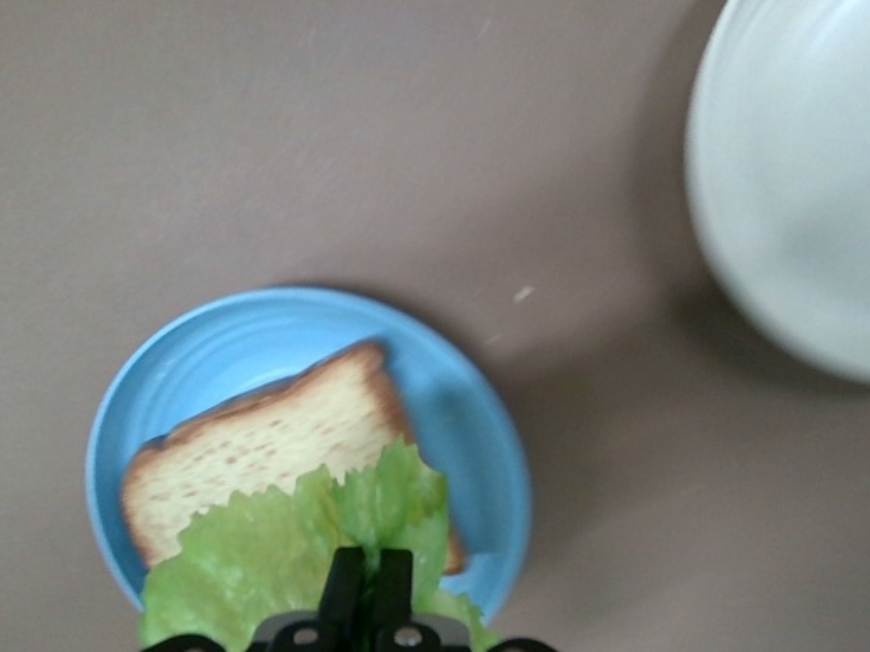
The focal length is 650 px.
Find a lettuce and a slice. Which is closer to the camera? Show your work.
Lettuce: pixel (246, 562), depth ≈ 16.1 cm
Slice: pixel (257, 449), depth ≈ 28.4 cm
Comparison: 16.1 < 28.4
Closer to the camera: lettuce
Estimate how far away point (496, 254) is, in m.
0.282
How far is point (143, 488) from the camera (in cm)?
29.5
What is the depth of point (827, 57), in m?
0.245
